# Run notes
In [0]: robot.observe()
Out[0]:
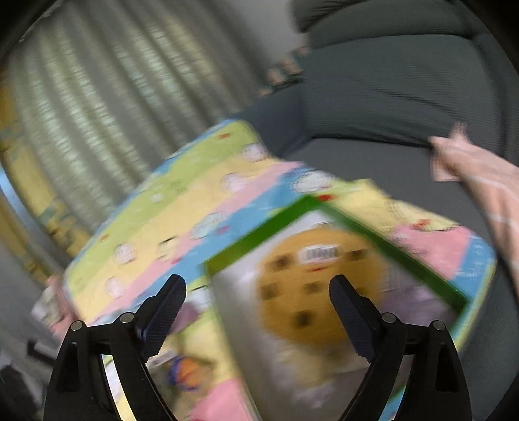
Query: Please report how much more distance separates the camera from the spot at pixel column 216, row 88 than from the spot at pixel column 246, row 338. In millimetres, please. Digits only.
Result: 739
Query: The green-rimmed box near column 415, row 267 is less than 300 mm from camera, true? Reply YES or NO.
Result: YES
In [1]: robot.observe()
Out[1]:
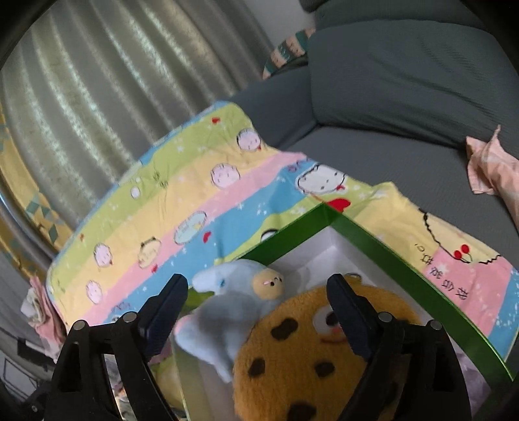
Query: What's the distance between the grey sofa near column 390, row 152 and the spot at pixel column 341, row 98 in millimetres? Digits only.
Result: 227
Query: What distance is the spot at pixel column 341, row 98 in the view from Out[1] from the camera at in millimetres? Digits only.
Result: 448
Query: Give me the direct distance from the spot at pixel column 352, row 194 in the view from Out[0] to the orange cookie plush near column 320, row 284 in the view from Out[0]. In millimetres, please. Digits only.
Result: 252
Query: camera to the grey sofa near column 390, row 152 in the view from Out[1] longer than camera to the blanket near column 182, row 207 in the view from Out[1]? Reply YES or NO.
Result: NO
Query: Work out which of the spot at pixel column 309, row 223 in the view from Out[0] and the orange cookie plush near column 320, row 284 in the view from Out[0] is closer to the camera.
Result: orange cookie plush near column 320, row 284 in the view from Out[0]
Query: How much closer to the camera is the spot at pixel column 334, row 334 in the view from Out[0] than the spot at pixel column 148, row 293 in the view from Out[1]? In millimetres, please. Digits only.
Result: 227
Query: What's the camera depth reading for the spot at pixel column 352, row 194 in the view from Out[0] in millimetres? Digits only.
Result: 347
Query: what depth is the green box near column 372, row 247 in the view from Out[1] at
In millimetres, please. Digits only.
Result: 155
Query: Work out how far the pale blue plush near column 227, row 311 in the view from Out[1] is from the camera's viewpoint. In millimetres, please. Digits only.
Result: 131
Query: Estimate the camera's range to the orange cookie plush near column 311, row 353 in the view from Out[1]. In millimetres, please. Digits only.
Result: 93
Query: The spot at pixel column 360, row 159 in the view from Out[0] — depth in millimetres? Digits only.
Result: 462
